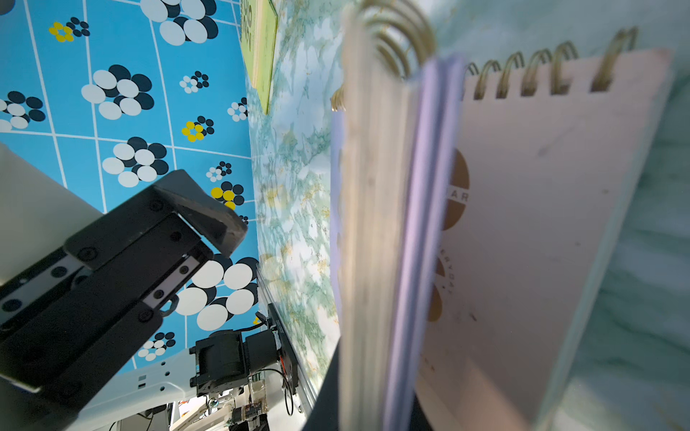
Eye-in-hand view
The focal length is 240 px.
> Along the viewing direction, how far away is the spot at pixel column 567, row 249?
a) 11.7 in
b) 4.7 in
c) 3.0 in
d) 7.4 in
c
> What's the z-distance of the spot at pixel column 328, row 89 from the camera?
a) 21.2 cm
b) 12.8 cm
a
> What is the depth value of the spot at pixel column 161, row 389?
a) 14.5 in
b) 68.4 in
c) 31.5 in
a
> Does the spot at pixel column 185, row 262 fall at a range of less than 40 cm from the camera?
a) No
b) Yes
b
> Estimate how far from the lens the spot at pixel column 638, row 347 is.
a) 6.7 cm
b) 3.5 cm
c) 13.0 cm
a
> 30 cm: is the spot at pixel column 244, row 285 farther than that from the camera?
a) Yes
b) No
a
